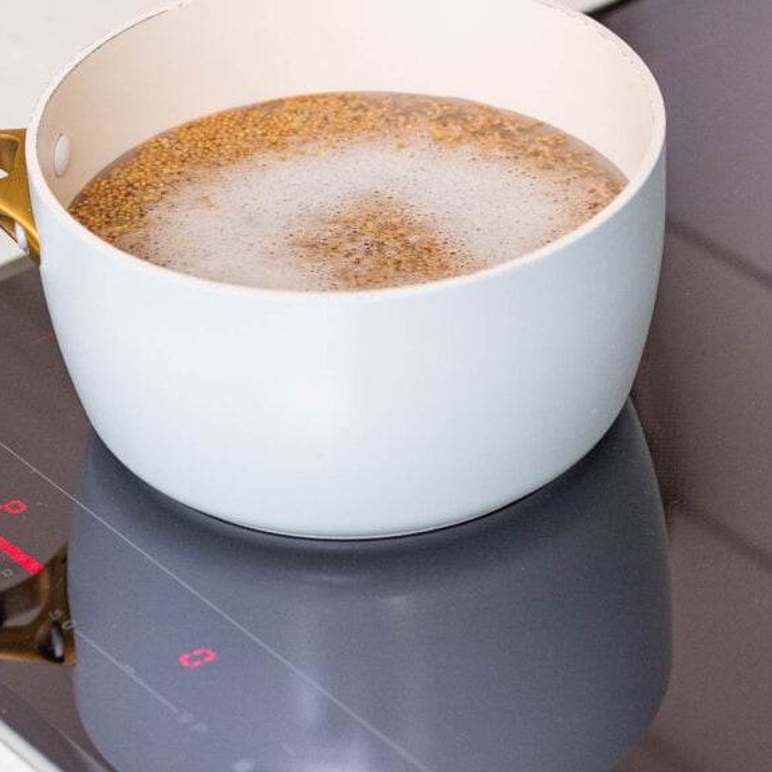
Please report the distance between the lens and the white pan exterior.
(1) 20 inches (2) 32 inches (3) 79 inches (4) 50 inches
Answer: (2)
